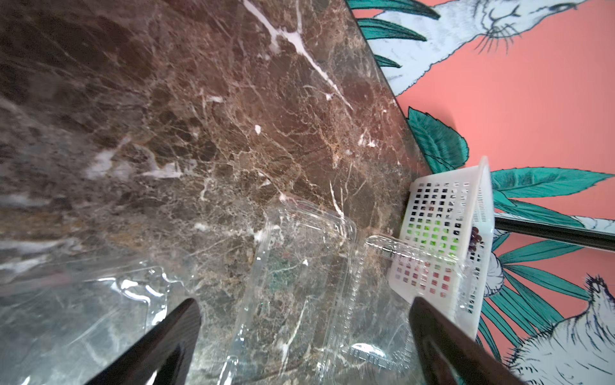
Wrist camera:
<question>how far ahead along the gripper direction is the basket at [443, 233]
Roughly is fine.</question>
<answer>20 cm</answer>
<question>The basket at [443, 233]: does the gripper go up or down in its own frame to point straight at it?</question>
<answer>Down</answer>
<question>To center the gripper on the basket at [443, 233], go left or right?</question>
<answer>Right</answer>
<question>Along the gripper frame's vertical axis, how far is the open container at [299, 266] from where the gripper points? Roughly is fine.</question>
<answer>Down by 8 cm</answer>
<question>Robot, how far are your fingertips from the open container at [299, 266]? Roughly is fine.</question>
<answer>13 cm</answer>
